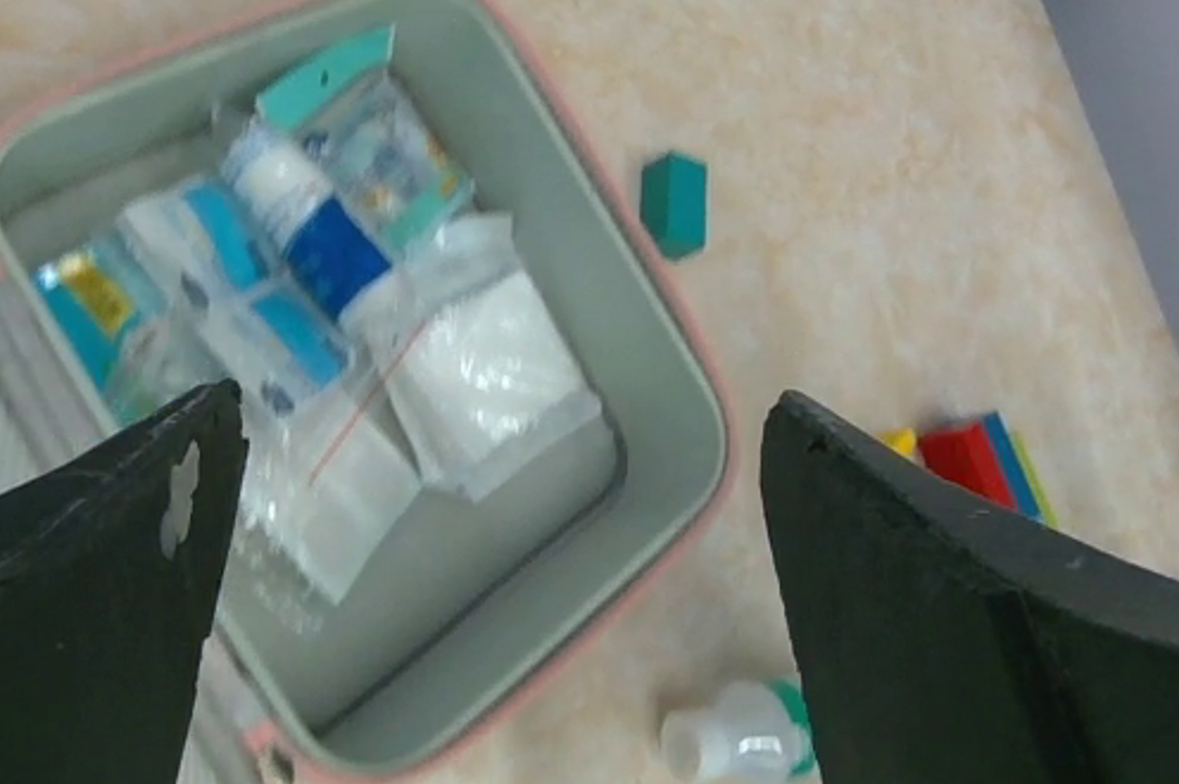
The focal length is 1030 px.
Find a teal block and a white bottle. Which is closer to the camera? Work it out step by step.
Teal block: pixel (673, 172), depth ≈ 53.3 cm
White bottle: pixel (738, 737), depth ≈ 44.3 cm
Comparison: 44.3 < 53.3
Answer: white bottle
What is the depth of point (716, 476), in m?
0.423
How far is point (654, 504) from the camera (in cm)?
44.0
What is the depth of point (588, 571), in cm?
41.1
